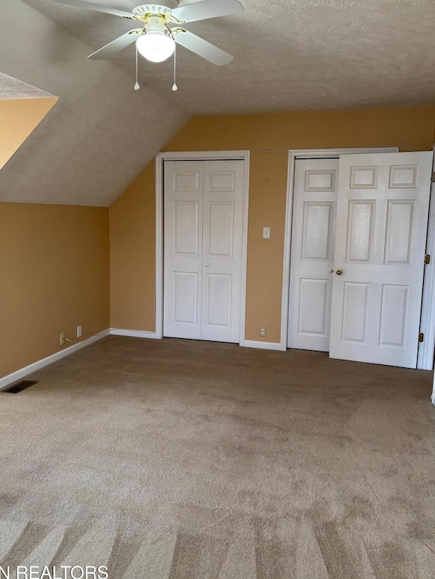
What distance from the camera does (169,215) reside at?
4.99 metres

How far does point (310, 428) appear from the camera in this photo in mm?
3042

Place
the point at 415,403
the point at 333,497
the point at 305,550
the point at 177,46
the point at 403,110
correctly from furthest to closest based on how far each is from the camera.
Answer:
the point at 403,110
the point at 415,403
the point at 177,46
the point at 333,497
the point at 305,550

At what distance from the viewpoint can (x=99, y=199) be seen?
4724 mm

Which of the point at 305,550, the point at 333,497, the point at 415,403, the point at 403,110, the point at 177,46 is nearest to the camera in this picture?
the point at 305,550

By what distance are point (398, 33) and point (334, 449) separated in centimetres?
247

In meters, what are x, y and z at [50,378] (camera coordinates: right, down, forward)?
(-1.41, 0.75, 3.81)

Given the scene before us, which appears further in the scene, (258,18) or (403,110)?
(403,110)

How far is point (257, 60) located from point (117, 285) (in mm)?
3003

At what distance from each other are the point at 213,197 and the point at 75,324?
6.43 feet

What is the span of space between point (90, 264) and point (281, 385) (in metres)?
2.37

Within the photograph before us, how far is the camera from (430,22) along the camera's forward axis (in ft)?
7.91

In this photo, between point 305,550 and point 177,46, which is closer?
point 305,550

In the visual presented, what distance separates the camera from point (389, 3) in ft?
7.28

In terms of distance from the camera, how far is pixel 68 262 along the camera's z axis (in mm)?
4376

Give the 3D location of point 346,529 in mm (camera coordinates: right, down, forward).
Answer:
(585, 1091, 2077)

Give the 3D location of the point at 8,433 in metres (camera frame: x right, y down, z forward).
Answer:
(-1.33, 0.91, 2.86)

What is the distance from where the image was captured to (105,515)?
2.12 meters

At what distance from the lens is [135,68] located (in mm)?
3214

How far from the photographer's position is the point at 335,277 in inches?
174

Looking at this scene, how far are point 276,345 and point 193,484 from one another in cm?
259

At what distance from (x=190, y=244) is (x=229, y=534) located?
339cm

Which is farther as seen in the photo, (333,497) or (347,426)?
(347,426)
